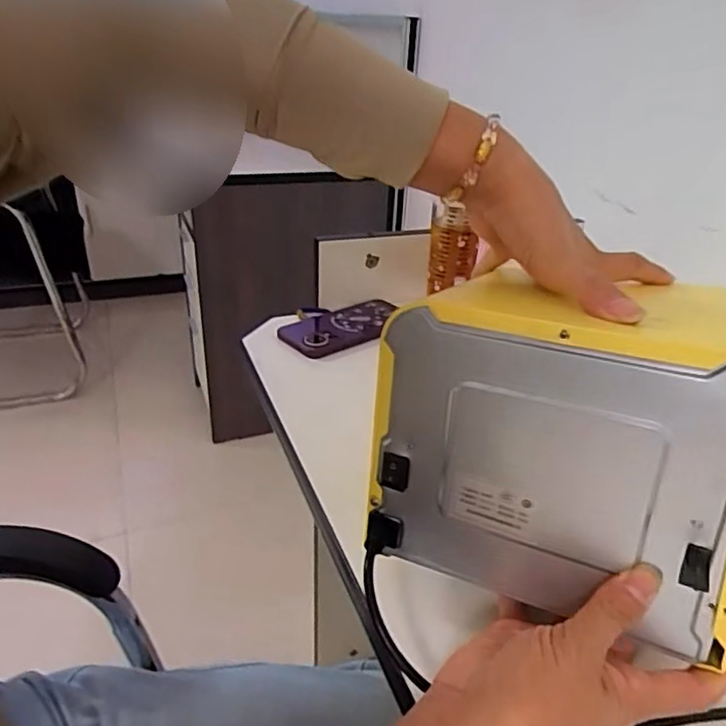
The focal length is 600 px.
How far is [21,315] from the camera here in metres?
2.533

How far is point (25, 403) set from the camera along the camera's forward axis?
6.688ft

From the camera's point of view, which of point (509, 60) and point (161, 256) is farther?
point (161, 256)

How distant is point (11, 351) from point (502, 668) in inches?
106.06

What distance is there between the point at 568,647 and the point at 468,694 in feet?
0.165

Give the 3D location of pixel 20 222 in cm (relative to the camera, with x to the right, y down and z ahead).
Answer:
(-101.1, -41.5, 180.0)

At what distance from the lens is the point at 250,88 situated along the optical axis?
32.9 cm

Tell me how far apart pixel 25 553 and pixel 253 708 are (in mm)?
246

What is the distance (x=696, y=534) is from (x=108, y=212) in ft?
9.239

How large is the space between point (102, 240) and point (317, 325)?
7.455 feet

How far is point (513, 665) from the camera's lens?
0.889ft

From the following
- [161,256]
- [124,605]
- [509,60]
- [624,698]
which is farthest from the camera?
[161,256]

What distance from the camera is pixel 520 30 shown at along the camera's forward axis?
48.7cm

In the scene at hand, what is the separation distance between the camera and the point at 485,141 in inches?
12.89

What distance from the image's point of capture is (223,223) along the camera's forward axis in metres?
1.612

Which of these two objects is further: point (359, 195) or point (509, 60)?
point (359, 195)

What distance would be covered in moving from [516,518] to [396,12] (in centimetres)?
43.1

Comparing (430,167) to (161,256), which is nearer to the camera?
(430,167)

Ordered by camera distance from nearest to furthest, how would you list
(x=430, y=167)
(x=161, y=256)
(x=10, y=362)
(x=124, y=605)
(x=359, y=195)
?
(x=430, y=167) < (x=124, y=605) < (x=359, y=195) < (x=10, y=362) < (x=161, y=256)

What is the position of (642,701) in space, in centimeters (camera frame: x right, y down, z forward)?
(13.1, 15.8, 27.8)

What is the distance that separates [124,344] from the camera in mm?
2745

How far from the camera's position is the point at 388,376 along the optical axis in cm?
33.9

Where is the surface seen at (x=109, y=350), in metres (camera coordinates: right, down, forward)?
(-1.106, -0.054, 2.652)
